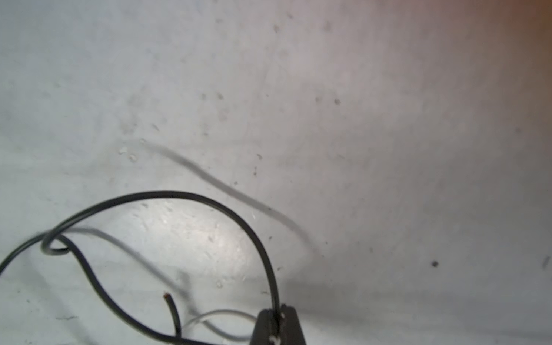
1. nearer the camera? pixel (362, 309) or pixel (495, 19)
Pixel (495, 19).
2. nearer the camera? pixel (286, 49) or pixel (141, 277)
Pixel (286, 49).
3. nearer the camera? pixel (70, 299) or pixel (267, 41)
Pixel (267, 41).
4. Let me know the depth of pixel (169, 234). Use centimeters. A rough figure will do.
11 centimetres.
